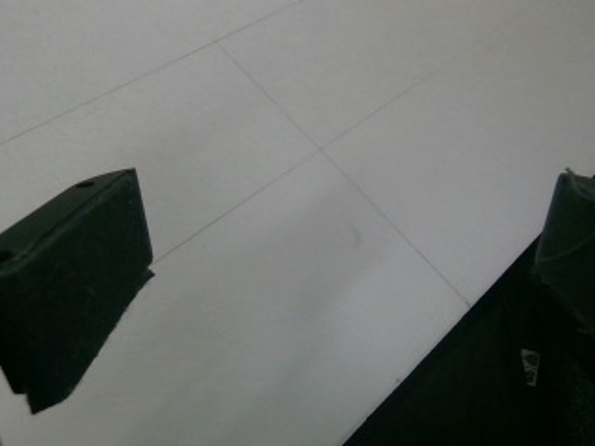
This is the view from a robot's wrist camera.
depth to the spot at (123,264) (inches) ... 3.4
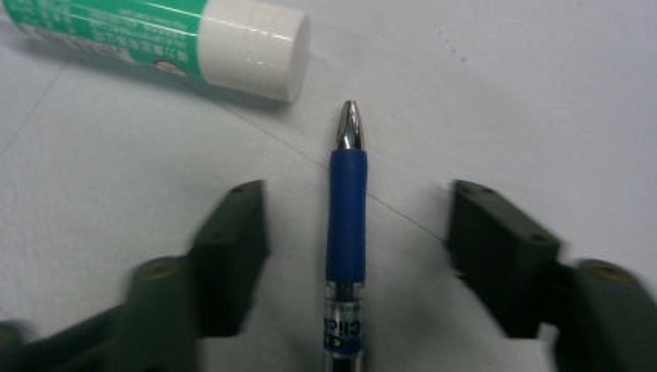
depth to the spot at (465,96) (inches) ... 4.4
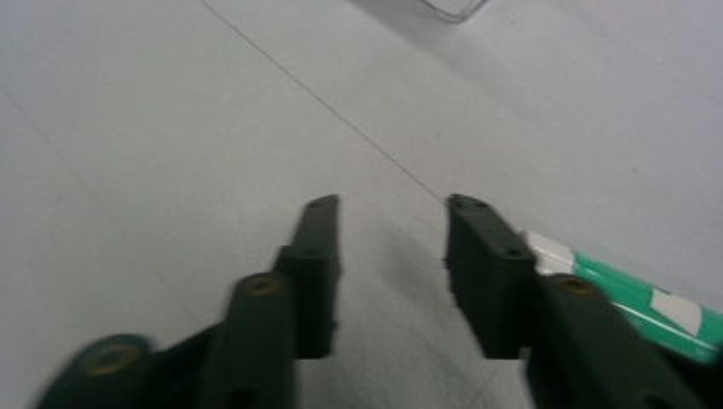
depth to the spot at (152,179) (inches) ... 5.8
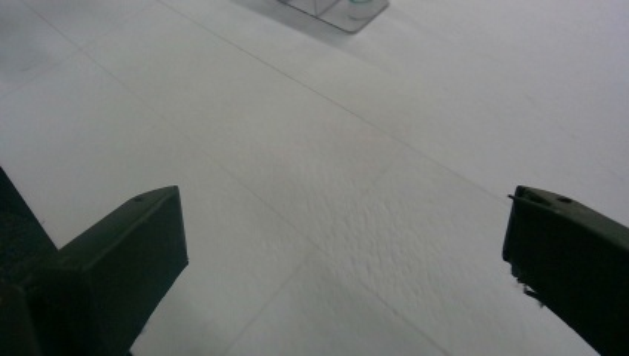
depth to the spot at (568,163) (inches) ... 8.0
